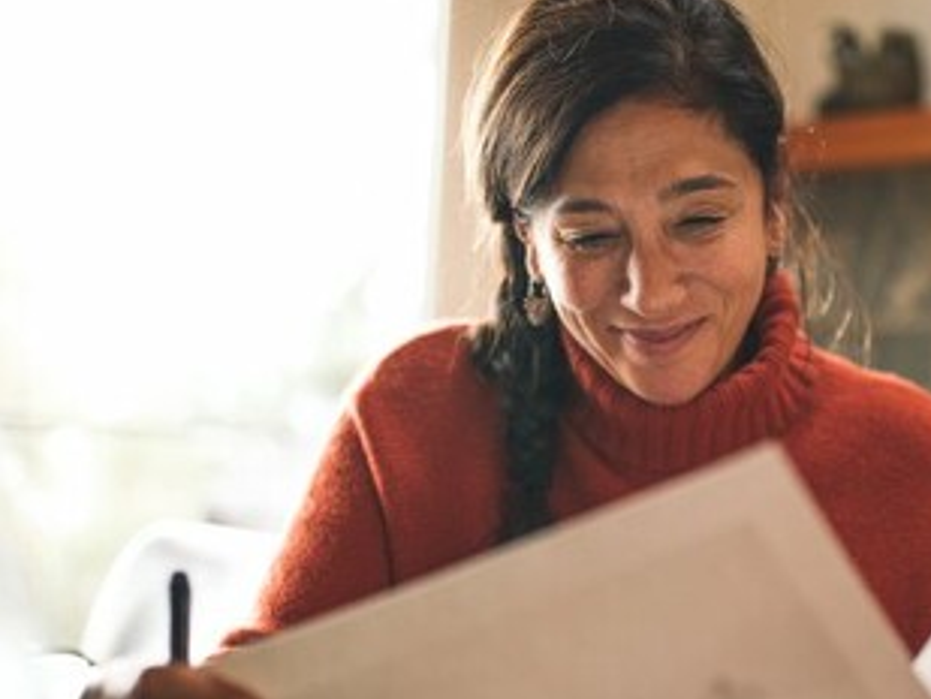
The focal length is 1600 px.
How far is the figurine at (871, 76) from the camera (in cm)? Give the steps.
Edges: (818, 98), (925, 98)
Physical span ≈ 20.0 cm
Span in pixels = 925 − 818 = 107 px
Depth = focal length × physical span ÷ span in pixels = 1600 × 20.0 ÷ 107 = 299.1 cm
